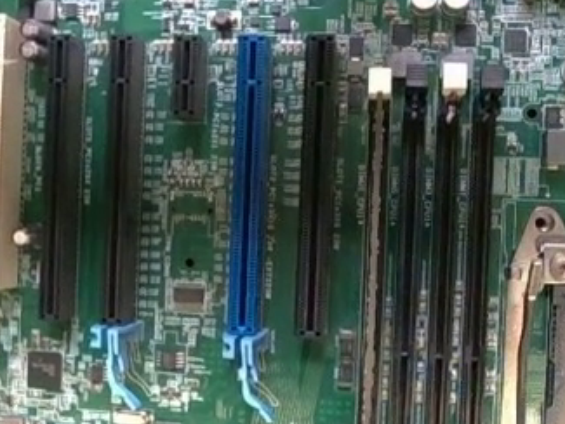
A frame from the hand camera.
Depth to point (96, 132), please.
Approx. 8.7 inches
Tell me the distance from the viewpoint to point (461, 7).
Approx. 7.9 inches
Work out how far point (543, 150) is from the camera's viewpoint.
Approx. 7.9 inches
distance from camera to point (195, 249)?
Approx. 8.6 inches
